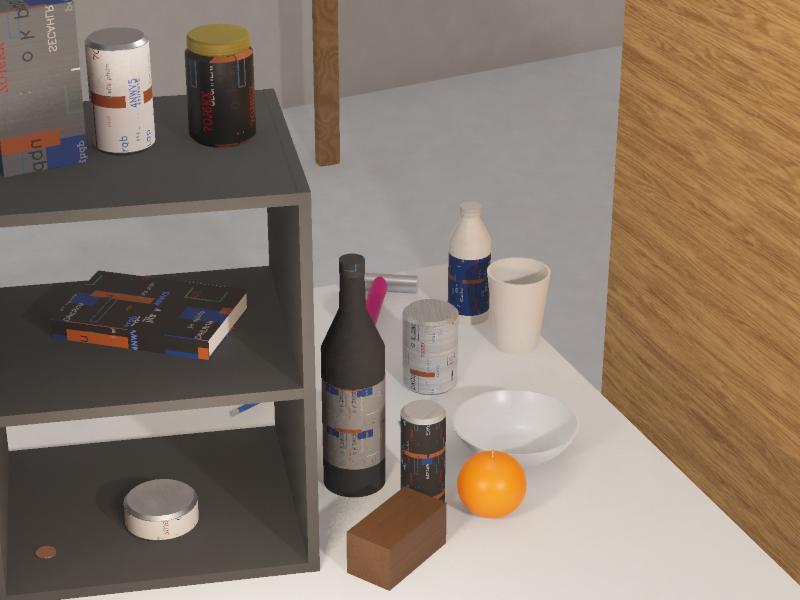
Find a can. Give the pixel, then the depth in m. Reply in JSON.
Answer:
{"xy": [161, 510], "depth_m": 2.016}

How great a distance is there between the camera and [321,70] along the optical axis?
14.719 ft

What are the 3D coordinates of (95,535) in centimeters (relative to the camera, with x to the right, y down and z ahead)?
(-35.1, 27.1, 203.3)

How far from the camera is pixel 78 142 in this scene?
1835 mm

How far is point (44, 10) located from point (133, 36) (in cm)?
10.9

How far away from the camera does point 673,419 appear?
2.730 m

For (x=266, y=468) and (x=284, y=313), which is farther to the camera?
(x=266, y=468)

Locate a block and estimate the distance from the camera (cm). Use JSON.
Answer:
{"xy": [396, 538], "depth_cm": 195.4}

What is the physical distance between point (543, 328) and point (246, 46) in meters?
2.043

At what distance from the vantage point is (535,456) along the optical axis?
7.006 feet

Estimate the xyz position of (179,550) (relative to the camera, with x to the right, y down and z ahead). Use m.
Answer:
(-0.251, 0.285, 2.007)

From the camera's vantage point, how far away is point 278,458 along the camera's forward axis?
7.153 feet

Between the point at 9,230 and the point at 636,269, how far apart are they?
199.6 cm

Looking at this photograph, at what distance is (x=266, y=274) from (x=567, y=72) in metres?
3.259

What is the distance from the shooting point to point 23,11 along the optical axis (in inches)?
68.84

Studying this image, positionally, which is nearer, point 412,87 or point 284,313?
point 284,313

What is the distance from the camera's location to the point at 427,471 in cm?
205.8

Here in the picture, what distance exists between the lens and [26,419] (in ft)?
6.025

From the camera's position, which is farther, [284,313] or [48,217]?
[284,313]
